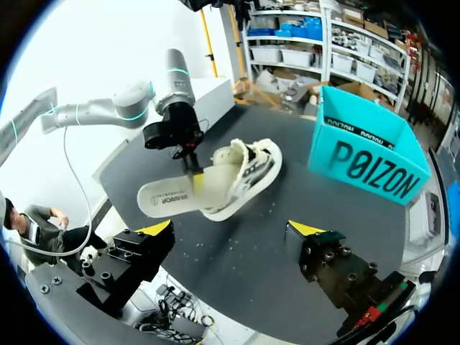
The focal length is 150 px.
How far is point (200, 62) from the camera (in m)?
1.742
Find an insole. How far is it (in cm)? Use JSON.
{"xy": [168, 197], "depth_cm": 25.1}
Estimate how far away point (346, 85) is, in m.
1.096
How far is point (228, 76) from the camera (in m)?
2.096
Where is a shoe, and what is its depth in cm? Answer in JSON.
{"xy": [259, 159], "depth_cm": 33.5}
